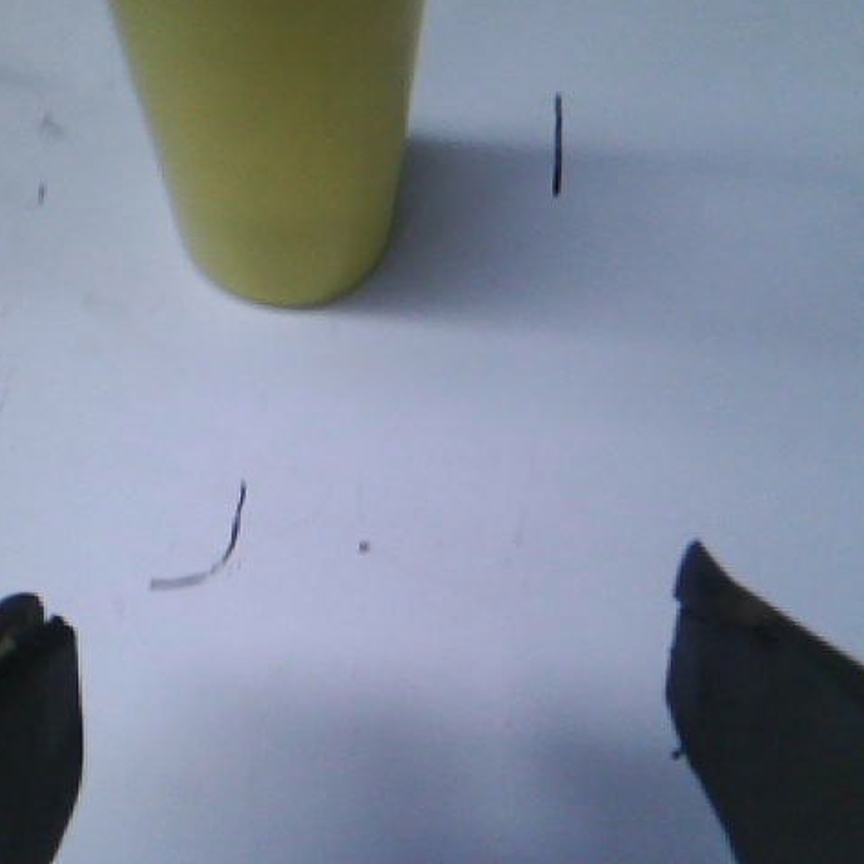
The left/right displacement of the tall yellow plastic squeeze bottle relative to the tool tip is 0.018 metres left.
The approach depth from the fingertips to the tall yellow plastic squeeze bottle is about 0.082 metres.
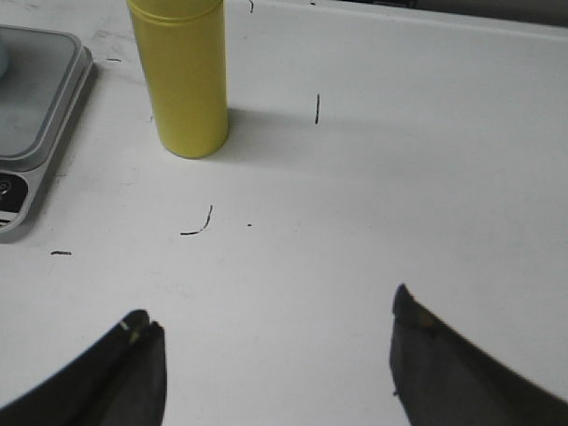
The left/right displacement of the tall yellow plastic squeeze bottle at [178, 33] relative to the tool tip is 0.061 metres left.
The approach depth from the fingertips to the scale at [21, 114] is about 0.285 metres.
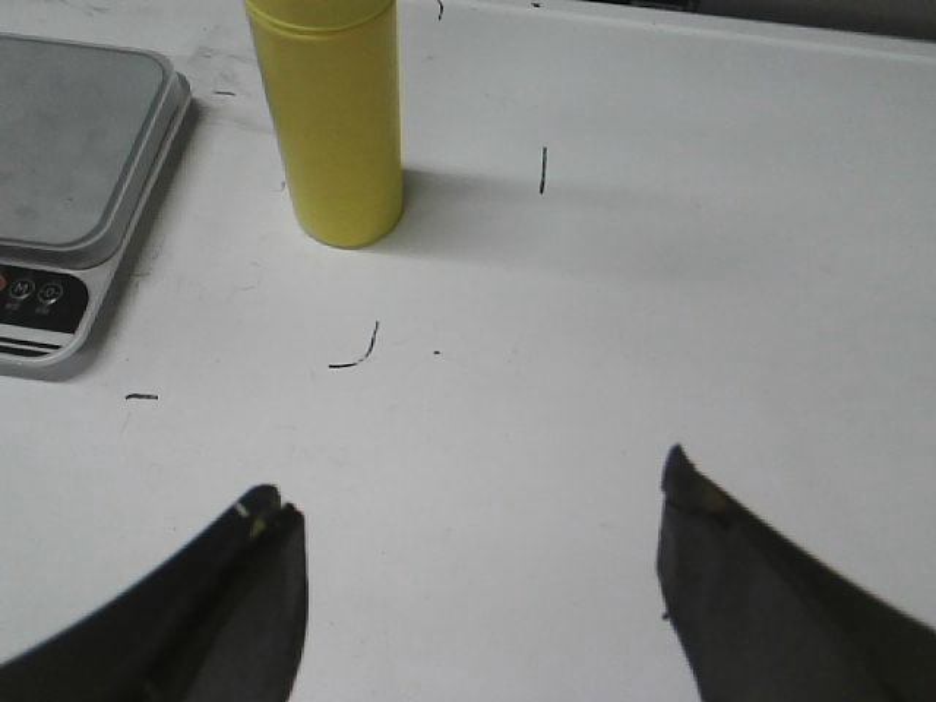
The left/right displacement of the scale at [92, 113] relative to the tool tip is 0.210 metres left.
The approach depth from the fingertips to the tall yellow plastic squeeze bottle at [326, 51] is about 0.221 metres.
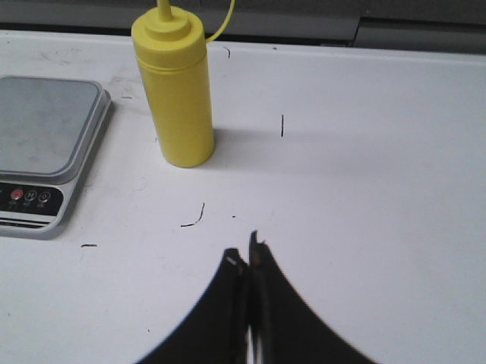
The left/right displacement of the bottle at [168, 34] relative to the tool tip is 0.063 metres left.
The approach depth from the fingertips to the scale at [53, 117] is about 0.321 metres.
